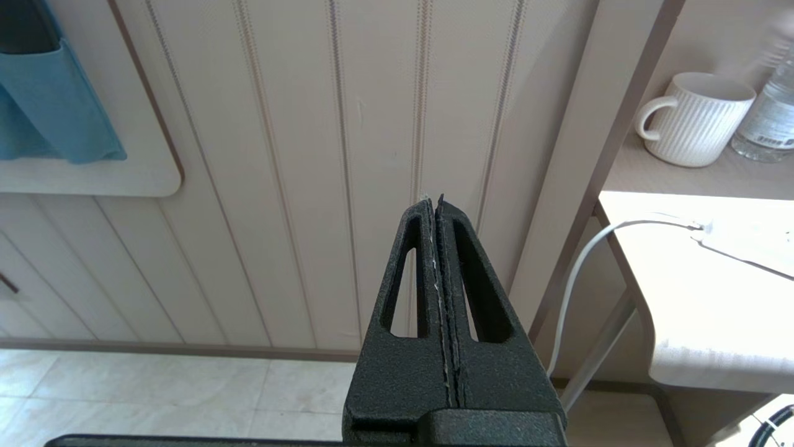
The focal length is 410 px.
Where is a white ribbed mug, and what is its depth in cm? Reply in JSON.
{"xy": [704, 104], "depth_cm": 50.5}
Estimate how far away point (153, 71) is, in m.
0.520
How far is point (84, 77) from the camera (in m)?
0.511
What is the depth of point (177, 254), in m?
0.772
